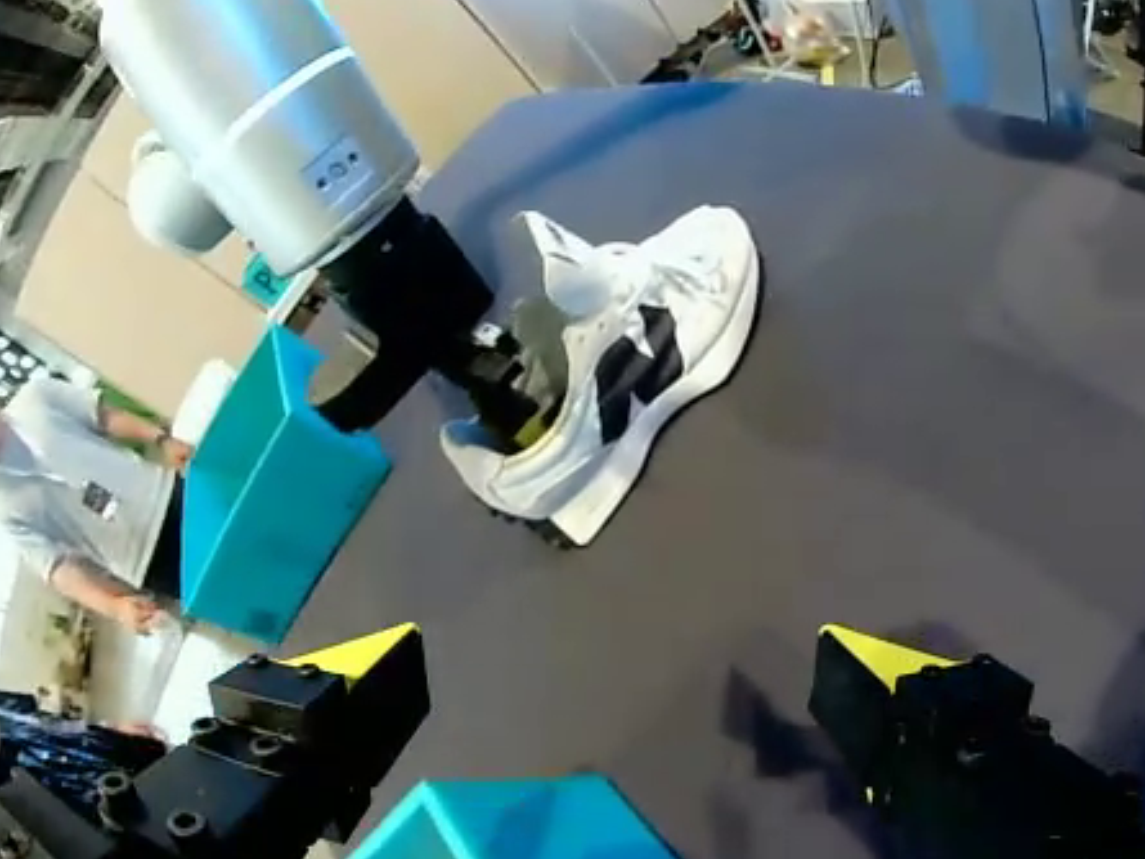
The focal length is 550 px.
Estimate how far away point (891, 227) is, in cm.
37.2
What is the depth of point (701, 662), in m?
0.304
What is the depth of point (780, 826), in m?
0.230
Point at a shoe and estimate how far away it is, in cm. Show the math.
Location: (659, 312)
Edge pixels: (544, 524), (650, 237)
Apparent size = √((650 − 544)² + (524 − 237)²) = 306 px
Actual size ≈ 21.2 cm
Distance from the camera = focal length × actual size / apparent size = 550 × 21.2 / 306 = 38.1 cm
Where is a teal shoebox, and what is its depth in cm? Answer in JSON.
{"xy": [276, 492], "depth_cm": 48.8}
